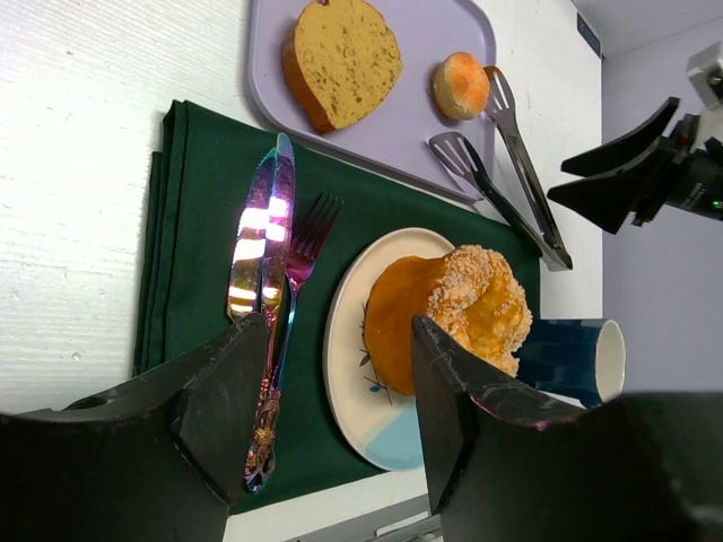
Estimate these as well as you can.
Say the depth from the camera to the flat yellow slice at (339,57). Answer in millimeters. The camera is 329 mm from the flat yellow slice at (339,57).
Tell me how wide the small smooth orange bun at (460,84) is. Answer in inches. My estimate is 2.3 in.
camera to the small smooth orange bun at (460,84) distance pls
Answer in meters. 0.425 m.
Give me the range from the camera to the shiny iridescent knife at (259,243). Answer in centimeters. I'd estimate 29.3 cm.
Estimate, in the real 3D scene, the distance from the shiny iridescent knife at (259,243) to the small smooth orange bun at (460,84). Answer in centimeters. 26.8 cm or so.
